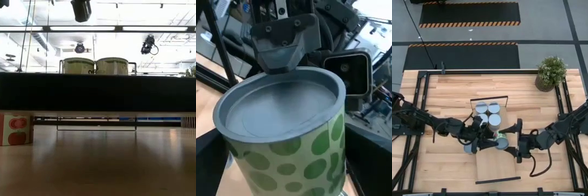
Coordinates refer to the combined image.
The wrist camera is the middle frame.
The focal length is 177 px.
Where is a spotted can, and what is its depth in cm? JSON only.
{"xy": [283, 136], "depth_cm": 6.6}
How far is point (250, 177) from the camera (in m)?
0.084
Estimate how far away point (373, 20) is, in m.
4.182
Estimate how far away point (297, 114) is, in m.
0.094
